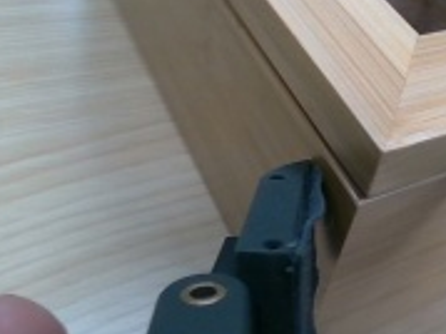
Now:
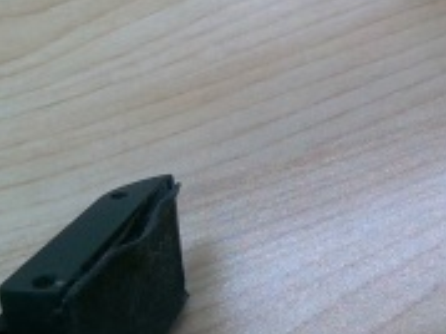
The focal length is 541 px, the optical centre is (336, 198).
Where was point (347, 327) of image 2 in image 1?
out of view
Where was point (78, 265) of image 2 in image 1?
on the gripper
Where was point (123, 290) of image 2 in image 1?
on the gripper
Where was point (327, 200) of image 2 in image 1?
out of view
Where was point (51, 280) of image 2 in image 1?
on the gripper
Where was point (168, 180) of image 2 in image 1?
on the gripper
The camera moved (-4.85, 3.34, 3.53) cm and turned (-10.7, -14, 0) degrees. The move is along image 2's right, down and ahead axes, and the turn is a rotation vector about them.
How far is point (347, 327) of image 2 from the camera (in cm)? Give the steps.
Same point in image 1: out of view, so can't triangulate
Depth ~ 9.7 cm
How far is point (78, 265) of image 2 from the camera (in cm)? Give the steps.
Same point in image 1: it moves with the camera, so can't triangulate
Depth ~ 6.4 cm
